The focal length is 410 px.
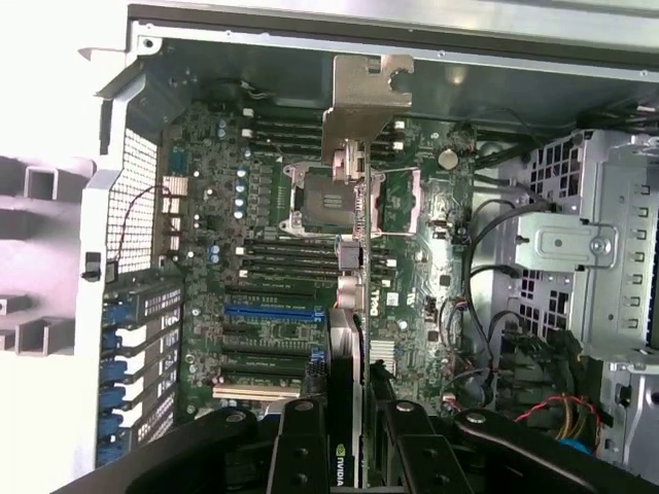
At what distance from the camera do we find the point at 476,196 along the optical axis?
420 mm

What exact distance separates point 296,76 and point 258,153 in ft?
0.334

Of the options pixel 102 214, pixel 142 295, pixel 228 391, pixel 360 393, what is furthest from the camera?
pixel 228 391

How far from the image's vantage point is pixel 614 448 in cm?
33.4

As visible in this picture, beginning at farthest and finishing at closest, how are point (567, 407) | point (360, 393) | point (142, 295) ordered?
point (567, 407), point (142, 295), point (360, 393)

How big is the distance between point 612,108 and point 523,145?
0.094 metres

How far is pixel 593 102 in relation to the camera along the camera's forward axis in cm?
32.8

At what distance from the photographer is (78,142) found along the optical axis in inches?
16.51

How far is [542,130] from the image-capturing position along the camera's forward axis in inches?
16.20

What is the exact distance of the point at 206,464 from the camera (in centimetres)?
8.7

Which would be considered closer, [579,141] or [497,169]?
[579,141]

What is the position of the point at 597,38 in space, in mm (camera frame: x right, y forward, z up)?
(199, 296, 158)

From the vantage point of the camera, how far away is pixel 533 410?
0.339 metres

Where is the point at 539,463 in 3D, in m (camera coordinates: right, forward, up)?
(0.043, 0.082, -0.043)

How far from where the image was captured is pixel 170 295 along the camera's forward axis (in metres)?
0.368

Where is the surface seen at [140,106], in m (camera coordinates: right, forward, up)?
(-0.135, 0.290, 0.105)

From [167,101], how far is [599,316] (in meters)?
0.399

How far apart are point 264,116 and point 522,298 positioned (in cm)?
32.3

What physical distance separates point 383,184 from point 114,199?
0.245 metres

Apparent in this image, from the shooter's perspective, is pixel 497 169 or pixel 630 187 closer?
pixel 630 187

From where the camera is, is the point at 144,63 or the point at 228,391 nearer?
the point at 144,63

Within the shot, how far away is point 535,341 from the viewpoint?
12.98 inches

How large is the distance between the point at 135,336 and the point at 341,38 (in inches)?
10.07
